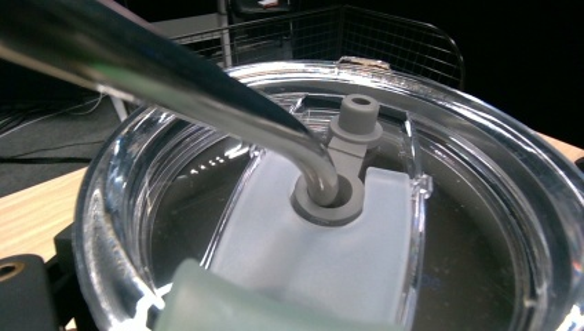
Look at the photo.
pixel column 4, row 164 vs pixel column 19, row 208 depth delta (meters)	1.0
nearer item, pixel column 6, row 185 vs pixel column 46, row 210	pixel column 46, row 210
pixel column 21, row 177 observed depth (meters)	1.3
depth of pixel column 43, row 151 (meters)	1.4
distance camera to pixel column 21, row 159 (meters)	1.4
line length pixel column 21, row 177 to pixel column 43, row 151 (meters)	0.2
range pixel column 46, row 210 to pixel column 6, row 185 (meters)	1.3
